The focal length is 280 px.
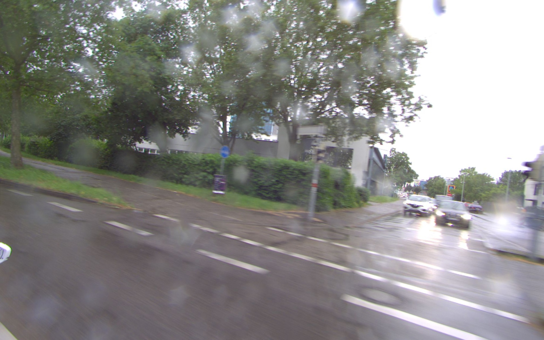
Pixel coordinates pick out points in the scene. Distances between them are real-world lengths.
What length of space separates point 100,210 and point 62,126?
3299cm

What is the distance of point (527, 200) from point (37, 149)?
78.3 metres

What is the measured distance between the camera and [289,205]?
13787 mm

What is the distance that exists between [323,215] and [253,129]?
16432 mm

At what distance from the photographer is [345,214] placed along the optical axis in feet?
49.8

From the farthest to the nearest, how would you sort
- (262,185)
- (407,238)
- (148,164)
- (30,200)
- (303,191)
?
(148,164)
(262,185)
(303,191)
(407,238)
(30,200)

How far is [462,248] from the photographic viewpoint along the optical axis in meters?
9.21

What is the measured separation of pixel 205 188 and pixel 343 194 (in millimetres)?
8816

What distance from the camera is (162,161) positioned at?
2123 centimetres

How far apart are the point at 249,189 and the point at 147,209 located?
747 centimetres

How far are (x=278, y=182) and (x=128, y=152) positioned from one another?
17783 millimetres

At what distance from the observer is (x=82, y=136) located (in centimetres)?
3398

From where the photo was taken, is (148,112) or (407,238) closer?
(407,238)

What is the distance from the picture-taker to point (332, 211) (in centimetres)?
1574

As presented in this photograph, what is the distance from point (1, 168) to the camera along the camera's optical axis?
1267 cm

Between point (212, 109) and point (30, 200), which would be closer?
point (30, 200)

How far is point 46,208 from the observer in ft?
23.9

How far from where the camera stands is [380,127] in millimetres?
18923

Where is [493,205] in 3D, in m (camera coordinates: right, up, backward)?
(38.80, -4.76, -49.17)

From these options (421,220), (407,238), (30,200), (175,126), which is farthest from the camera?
(175,126)

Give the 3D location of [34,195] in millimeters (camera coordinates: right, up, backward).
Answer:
(-7862, -575, -9209)

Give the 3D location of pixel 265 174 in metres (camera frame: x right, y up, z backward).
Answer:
(-0.45, 0.16, -15.69)

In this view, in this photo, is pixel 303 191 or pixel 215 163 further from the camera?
pixel 215 163
